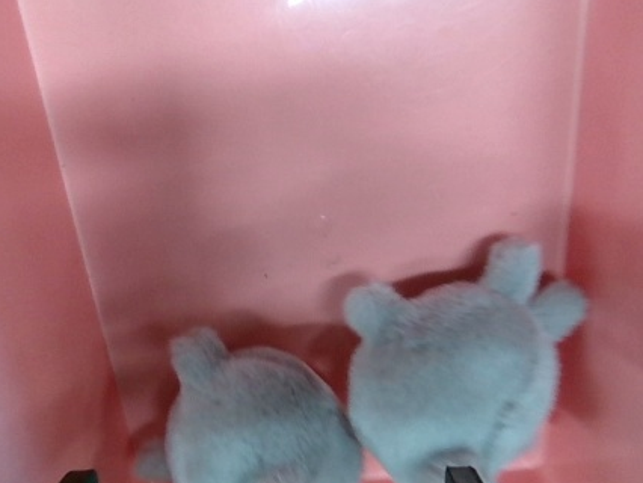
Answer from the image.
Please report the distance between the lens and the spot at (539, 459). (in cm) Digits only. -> 31
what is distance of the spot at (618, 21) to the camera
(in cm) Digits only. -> 21
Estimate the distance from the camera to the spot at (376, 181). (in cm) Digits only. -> 25
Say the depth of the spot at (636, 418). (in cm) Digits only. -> 22
